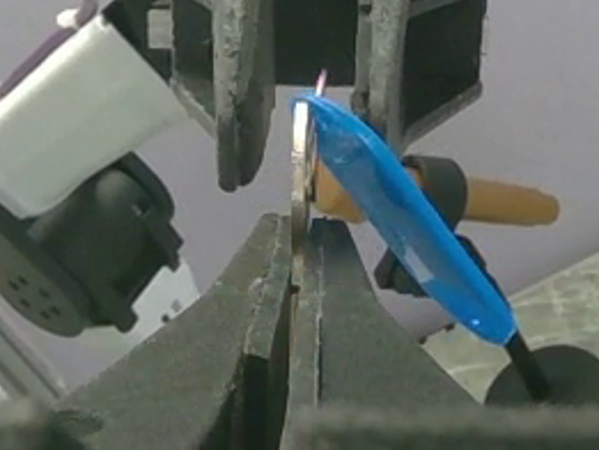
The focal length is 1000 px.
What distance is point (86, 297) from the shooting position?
0.539 m

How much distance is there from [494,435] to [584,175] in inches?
36.67

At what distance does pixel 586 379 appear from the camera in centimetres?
80.6

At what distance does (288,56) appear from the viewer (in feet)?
0.737

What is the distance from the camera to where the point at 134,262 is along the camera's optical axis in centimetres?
55.0

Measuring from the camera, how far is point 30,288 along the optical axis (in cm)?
54.5

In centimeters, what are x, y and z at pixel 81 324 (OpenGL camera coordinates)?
(-11.6, -5.2, -54.8)

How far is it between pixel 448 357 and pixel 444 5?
750 millimetres

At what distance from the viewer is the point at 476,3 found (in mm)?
212

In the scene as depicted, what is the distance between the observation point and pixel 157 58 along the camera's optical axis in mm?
389

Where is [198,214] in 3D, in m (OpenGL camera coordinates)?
(-0.091, 0.011, -0.915)

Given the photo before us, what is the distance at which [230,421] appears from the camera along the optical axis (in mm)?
78

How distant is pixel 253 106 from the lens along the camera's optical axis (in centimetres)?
16.2

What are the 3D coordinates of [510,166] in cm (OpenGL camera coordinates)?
(19.6, 5.5, -91.6)

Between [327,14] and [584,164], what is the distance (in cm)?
74.5

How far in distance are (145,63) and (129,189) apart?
150 mm
